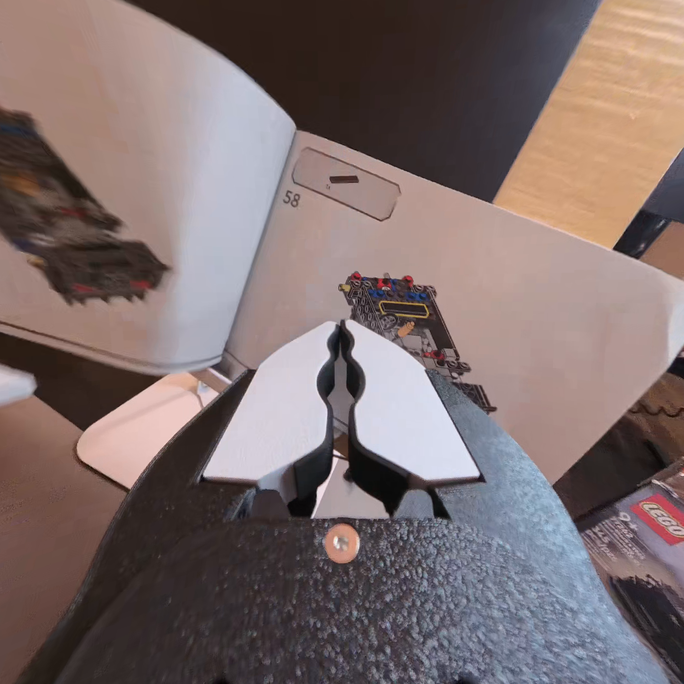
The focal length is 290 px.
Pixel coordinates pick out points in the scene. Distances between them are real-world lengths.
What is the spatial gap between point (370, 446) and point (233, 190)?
0.396 feet

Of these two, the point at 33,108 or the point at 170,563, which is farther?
the point at 33,108

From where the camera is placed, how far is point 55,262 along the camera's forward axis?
0.365ft

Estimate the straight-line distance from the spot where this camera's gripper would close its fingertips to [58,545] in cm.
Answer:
26.2

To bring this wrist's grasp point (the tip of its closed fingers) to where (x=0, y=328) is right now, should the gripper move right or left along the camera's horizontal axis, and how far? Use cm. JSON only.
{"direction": "left", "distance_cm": 15.0}

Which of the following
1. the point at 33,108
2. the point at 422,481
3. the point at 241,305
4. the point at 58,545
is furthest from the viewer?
the point at 58,545

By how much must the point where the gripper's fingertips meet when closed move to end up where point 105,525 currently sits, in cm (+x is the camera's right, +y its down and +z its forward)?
(-18.3, 15.0, 7.8)

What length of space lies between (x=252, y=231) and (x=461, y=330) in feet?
0.36

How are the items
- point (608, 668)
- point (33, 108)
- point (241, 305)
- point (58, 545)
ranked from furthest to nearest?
1. point (58, 545)
2. point (241, 305)
3. point (33, 108)
4. point (608, 668)

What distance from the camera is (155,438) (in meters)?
0.28

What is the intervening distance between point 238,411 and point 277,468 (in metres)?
0.02

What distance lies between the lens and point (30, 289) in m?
0.11

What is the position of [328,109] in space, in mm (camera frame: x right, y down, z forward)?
(-6, -106, 131)

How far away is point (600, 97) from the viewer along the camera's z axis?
0.10 metres

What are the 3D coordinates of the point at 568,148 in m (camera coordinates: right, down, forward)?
(0.087, -0.074, 0.110)

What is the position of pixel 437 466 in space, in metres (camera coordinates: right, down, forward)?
(0.022, 0.029, 0.066)

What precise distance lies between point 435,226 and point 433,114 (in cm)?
4.6

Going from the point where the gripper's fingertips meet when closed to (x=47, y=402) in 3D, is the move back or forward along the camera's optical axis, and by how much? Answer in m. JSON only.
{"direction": "forward", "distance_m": 0.140}

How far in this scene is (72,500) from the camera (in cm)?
22.9

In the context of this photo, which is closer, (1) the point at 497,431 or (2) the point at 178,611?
(2) the point at 178,611

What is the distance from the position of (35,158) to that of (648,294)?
22.1 cm

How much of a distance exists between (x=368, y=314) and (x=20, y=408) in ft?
1.17

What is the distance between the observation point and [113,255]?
0.12 meters

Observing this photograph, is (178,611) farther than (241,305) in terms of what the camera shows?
No

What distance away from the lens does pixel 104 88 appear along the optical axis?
0.311ft

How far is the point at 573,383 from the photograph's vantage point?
0.11 m

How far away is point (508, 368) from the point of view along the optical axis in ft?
0.39
